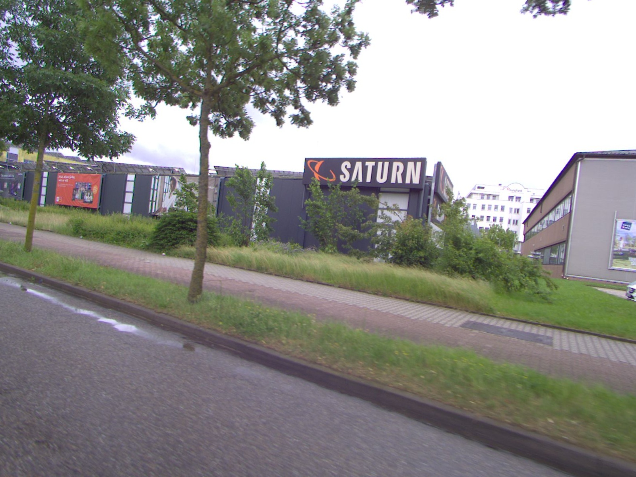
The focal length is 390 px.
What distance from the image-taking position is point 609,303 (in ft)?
46.7

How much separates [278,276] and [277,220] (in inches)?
523

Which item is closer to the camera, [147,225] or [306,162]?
[147,225]

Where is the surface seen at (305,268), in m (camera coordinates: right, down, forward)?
(-0.40, 0.99, 13.21)

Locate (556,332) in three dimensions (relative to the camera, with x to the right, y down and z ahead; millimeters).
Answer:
(5282, 2012, 8585)

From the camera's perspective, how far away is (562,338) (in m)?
8.12

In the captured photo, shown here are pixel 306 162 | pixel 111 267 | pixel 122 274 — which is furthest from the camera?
pixel 306 162

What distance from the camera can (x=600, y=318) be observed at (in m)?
10.1

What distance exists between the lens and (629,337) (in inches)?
334

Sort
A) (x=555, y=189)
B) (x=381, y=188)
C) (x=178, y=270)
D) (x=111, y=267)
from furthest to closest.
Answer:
(x=555, y=189)
(x=381, y=188)
(x=178, y=270)
(x=111, y=267)

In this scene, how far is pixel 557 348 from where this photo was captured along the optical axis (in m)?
7.16

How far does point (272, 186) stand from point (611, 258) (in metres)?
27.5

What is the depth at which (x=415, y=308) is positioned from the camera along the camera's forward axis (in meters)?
9.83

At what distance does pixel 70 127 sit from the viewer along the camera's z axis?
41.3 ft

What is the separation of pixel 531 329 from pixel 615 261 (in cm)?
2917

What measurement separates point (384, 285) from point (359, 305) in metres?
2.44

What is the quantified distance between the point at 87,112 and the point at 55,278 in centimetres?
599

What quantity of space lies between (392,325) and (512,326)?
10.5ft

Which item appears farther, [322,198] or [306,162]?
[306,162]

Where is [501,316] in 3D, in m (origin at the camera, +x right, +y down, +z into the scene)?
(4.60, 1.87, 9.73)

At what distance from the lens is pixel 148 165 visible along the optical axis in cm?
3843

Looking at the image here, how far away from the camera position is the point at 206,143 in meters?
7.15

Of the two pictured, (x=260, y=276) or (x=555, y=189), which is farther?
(x=555, y=189)
